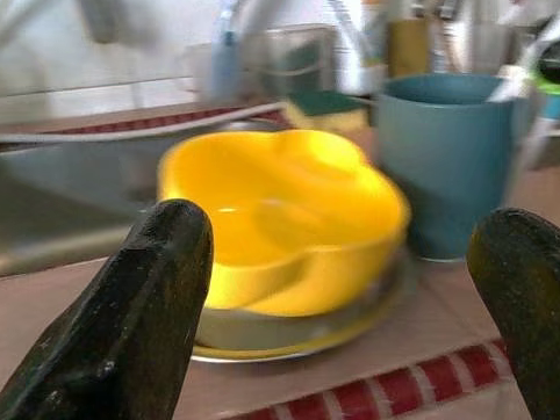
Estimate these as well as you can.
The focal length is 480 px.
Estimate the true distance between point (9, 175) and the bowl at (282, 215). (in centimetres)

44.6 cm

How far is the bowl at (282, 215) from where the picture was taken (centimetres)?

26.9 cm

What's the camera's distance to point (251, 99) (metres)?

0.638 m

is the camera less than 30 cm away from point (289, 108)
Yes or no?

no

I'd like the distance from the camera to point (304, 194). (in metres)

0.273 m

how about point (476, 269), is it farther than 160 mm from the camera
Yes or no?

no

